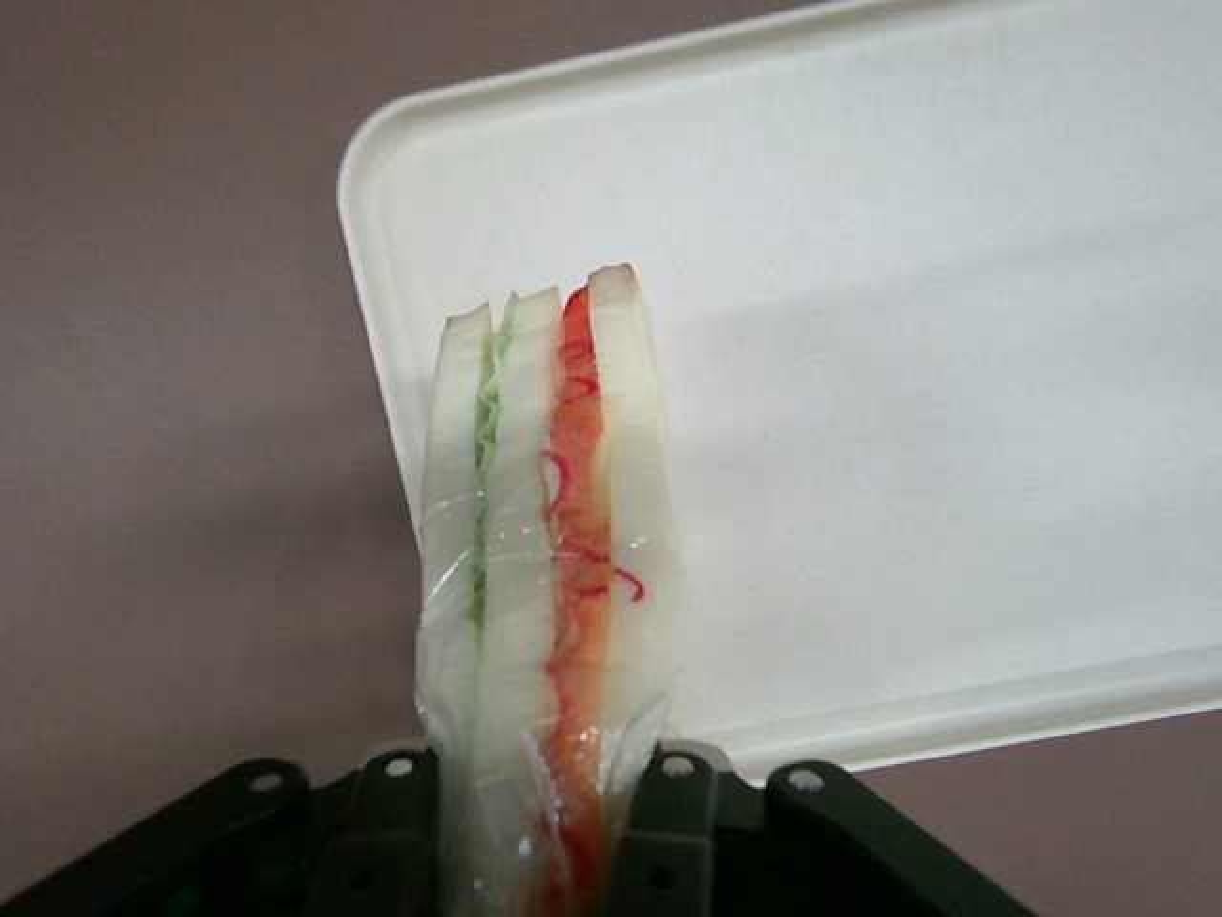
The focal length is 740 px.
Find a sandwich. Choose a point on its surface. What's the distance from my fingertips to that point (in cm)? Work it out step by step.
Where the fingertips would meet: at (561, 705), depth ≈ 16.3 cm
Sandwich: at (552, 591), depth ≈ 13.3 cm
Ahead = object depth - fingertip depth = 13.3 - 16.3 = -3.0 cm
Right of the fingertips ≈ 0.1 cm
Down from the fingertips ≈ -3.0 cm
Distance = √(ahead² + right² + down²) = √((-3.0)² + 0.1² + (-3.0)²) = 4.2 cm
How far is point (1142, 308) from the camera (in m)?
0.263
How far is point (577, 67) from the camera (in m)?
0.257
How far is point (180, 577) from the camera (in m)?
0.289
